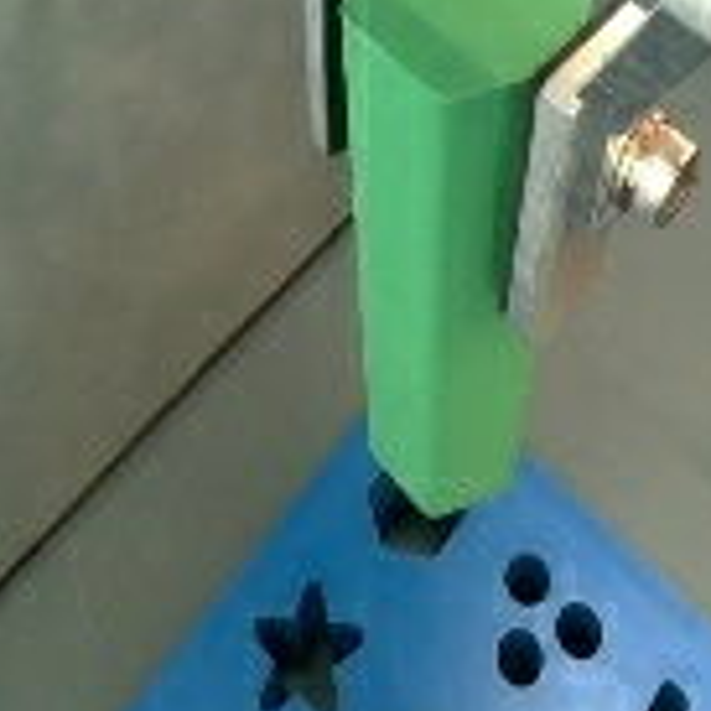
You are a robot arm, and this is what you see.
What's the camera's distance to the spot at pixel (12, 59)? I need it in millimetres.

357 millimetres.

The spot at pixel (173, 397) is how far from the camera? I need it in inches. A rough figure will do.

18 inches.

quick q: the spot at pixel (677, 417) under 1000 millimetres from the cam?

Yes.

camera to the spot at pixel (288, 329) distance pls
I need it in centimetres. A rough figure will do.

48 centimetres.

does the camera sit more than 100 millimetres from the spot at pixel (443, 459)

Yes.

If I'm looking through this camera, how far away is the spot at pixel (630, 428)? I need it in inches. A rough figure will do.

17 inches.

